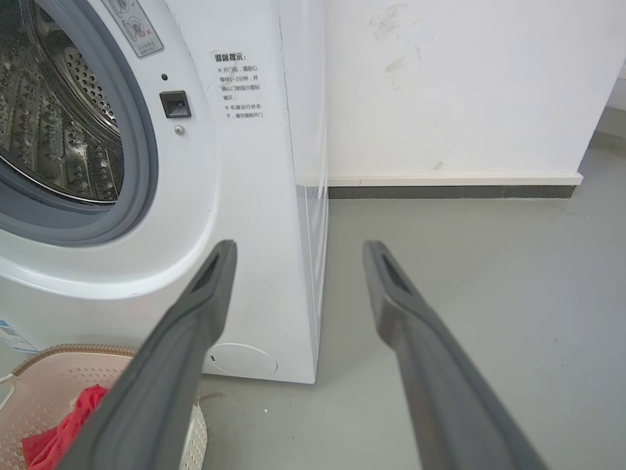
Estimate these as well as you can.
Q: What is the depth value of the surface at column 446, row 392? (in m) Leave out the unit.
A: 0.066
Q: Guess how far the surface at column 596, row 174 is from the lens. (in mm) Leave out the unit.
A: 1012
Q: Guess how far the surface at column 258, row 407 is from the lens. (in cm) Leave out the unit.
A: 53.8
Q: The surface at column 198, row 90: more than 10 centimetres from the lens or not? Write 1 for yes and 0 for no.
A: 1
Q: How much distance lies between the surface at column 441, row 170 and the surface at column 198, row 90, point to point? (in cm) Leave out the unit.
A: 79.5
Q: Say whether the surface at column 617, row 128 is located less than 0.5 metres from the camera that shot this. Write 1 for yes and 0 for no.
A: 0
